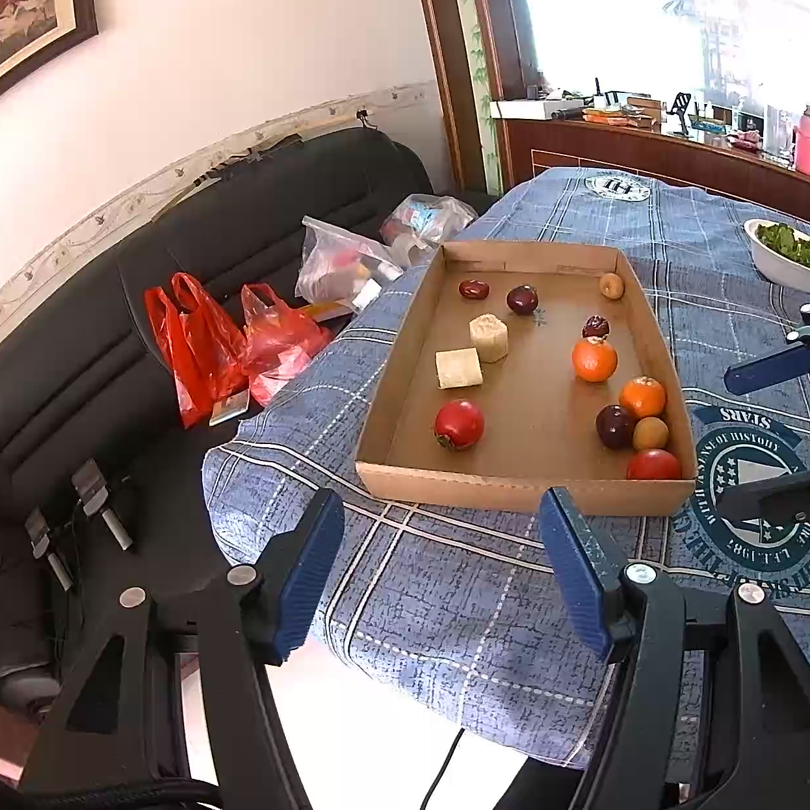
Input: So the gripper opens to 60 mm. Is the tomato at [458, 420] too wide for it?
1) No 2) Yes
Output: 1)
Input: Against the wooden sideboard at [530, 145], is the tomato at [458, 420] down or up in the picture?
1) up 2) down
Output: 2)
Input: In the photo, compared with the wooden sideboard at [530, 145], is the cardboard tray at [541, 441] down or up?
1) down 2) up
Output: 1)
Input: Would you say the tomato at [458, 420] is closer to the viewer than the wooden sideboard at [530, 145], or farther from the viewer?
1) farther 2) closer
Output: 2)
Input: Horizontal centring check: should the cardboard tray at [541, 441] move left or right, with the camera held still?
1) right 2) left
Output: 2)
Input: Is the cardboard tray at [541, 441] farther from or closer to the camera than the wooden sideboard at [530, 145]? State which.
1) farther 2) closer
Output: 2)
